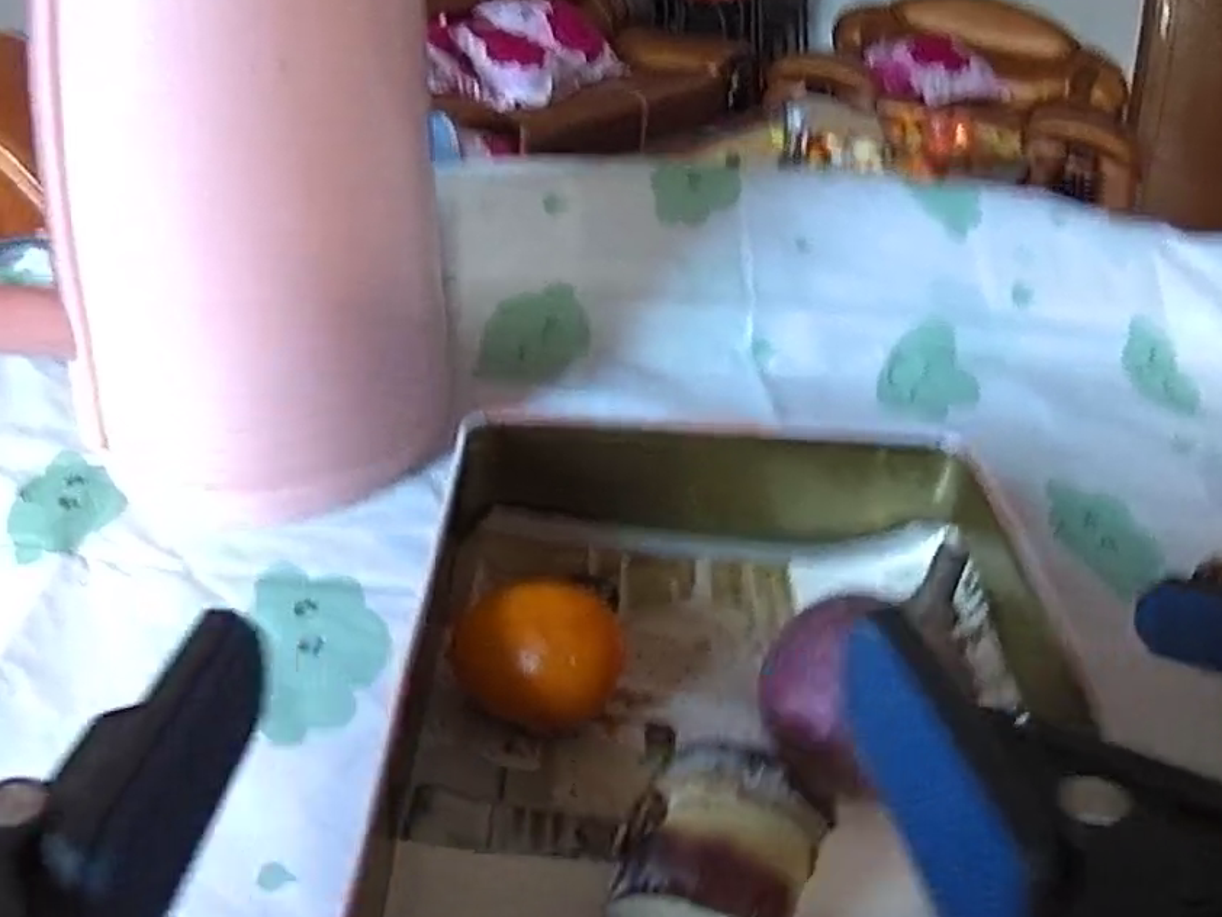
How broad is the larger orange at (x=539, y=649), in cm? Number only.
3.9
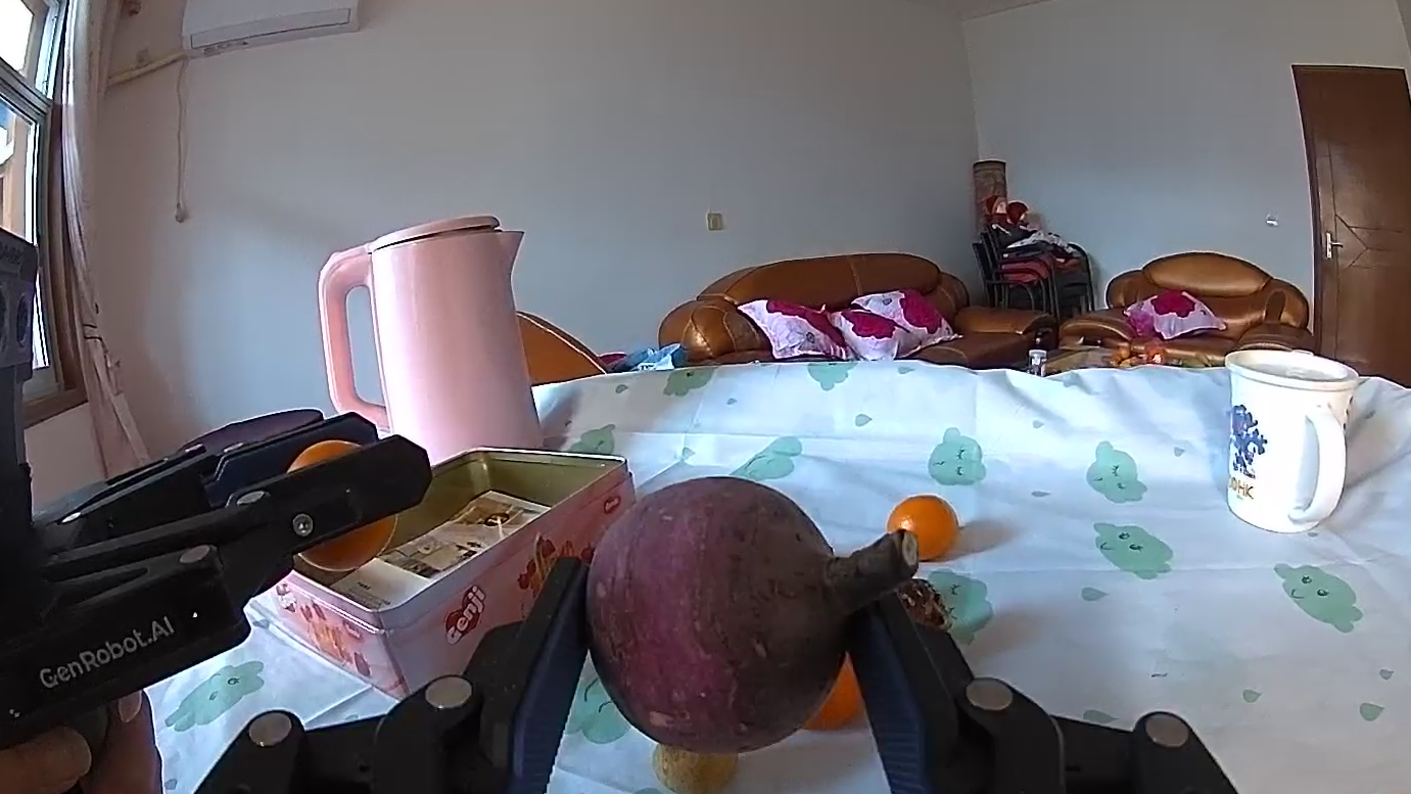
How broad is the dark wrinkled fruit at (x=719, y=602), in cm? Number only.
4.5
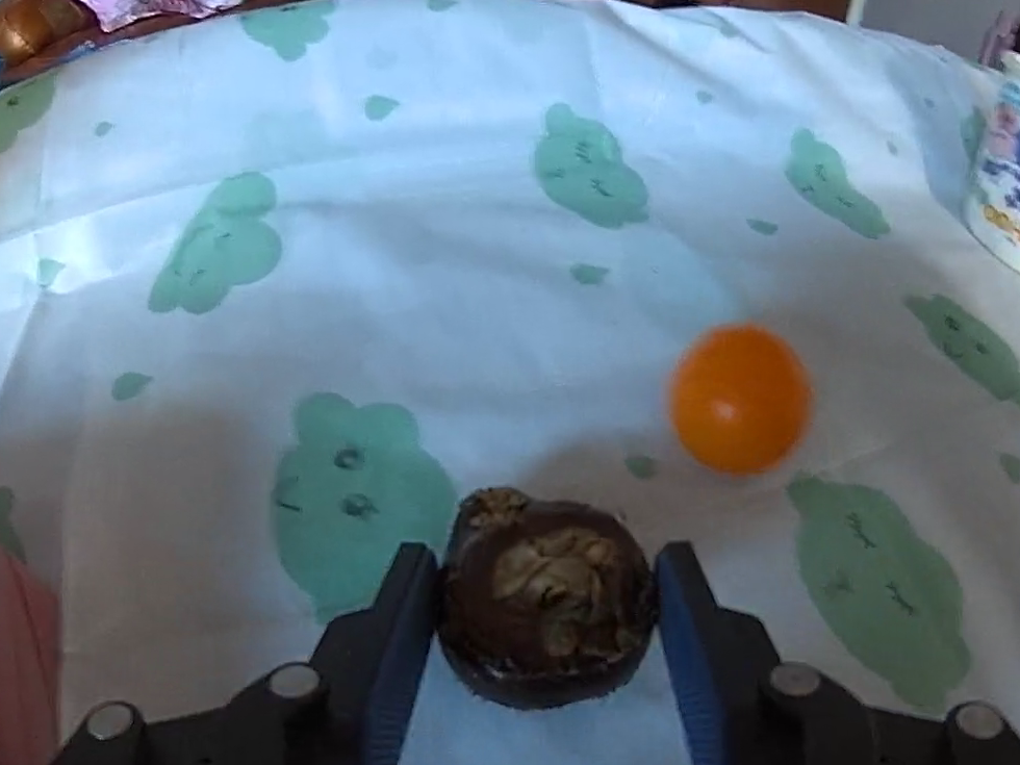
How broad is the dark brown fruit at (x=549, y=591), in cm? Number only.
3.9
